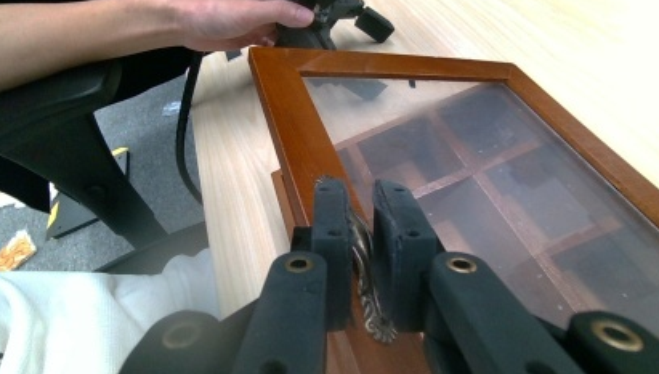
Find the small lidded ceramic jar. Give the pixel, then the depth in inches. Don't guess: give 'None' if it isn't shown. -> None
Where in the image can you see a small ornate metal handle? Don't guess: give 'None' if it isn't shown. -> (367, 273)
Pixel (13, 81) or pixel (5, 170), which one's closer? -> pixel (13, 81)
